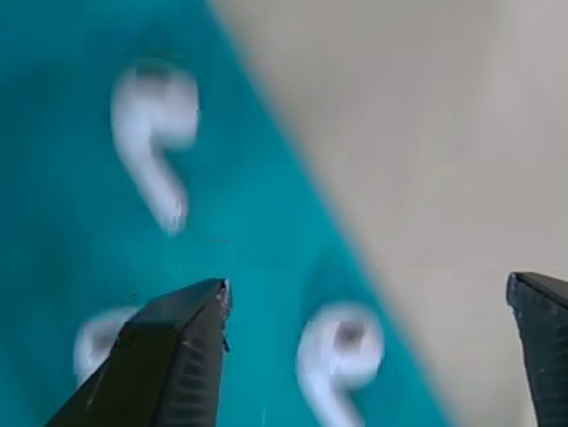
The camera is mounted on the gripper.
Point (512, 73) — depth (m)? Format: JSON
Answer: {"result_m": 0.189}
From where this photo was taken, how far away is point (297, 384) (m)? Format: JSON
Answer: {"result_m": 0.163}
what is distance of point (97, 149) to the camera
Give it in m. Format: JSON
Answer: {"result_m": 0.168}
